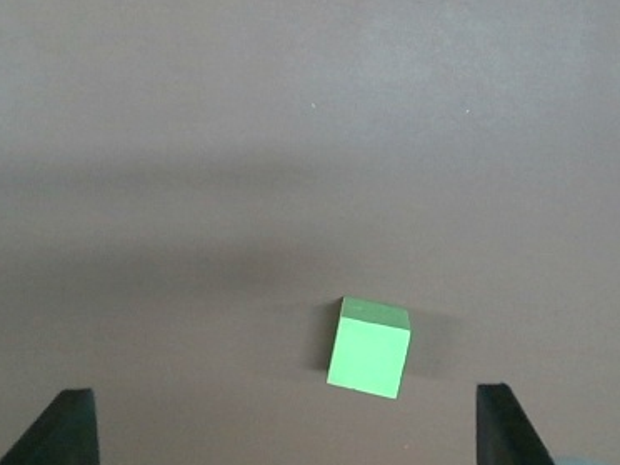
In a straight line, how far is the green cube near (372,335) from the fingertips, in cm? 38.6cm
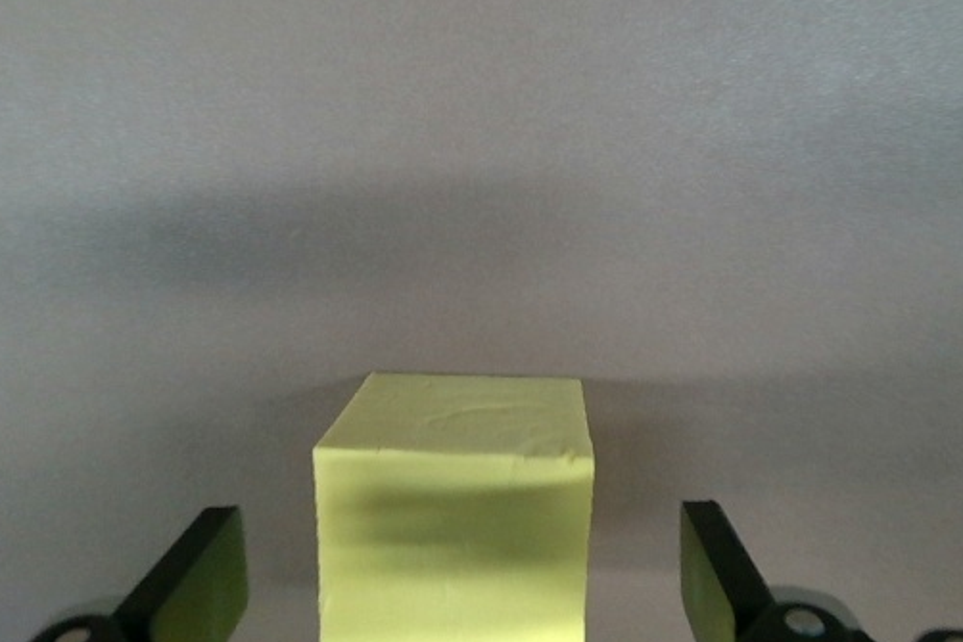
In a straight line, how far is the yellow block near (455,480) from the fingertips, in cm? 0.7cm
